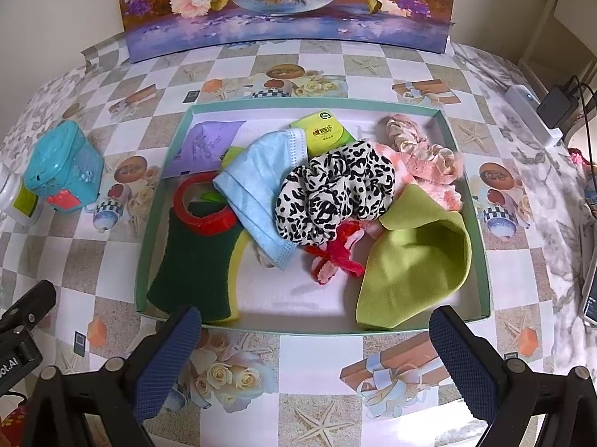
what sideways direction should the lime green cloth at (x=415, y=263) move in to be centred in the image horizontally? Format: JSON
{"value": "left"}
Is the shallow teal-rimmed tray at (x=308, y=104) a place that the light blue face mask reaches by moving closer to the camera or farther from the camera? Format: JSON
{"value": "farther"}
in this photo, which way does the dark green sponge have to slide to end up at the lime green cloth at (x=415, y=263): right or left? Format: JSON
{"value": "right"}
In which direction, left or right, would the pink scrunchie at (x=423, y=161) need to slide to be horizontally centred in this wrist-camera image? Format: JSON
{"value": "left"}
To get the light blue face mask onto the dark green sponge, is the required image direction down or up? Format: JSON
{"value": "down"}
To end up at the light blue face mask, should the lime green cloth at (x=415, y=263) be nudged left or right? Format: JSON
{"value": "left"}
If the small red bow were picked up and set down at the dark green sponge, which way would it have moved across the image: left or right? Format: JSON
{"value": "left"}
